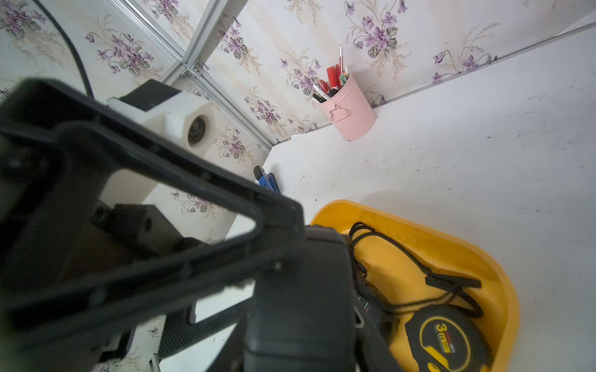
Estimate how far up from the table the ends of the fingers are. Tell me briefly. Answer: I'd estimate 21.0 cm.
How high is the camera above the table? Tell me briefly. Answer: The camera is at 28.9 cm.
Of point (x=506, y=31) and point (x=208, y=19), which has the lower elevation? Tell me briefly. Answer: It's point (x=506, y=31).
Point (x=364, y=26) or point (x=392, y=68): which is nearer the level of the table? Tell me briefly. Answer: It's point (x=392, y=68).
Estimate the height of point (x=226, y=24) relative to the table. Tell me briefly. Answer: Its height is 34.5 cm.
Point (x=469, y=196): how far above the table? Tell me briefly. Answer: It's 0.0 cm up.
